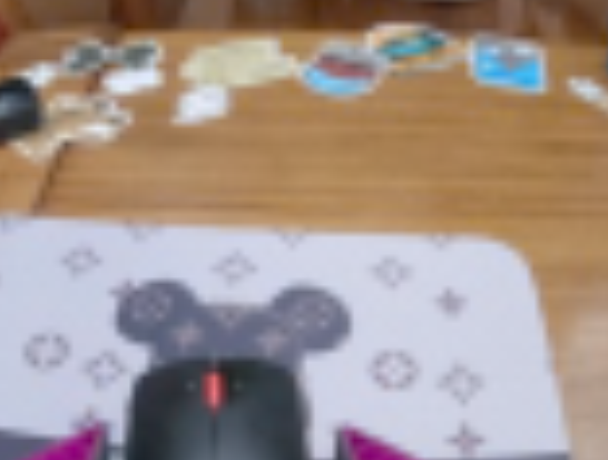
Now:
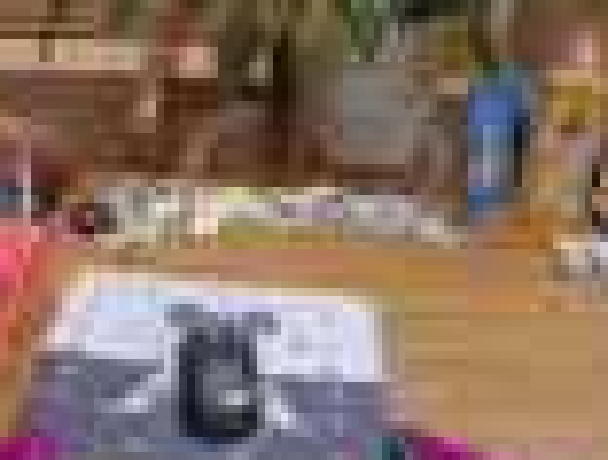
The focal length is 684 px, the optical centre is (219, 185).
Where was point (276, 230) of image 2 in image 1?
[330, 104]
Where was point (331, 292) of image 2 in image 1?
[442, 234]
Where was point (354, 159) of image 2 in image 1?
out of view
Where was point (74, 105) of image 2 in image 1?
out of view
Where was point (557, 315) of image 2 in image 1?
out of view
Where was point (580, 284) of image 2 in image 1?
out of view
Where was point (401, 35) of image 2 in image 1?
out of view
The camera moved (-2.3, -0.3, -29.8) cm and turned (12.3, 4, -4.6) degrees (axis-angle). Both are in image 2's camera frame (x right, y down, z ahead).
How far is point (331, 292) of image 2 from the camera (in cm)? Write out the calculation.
Same point in image 1: (442, 234)
Lens distortion: too large to triangulate
Estimated depth: about 58.3 cm
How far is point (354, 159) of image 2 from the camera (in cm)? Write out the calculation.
Same point in image 1: out of view, so can't triangulate
Estimated depth: about 115.6 cm
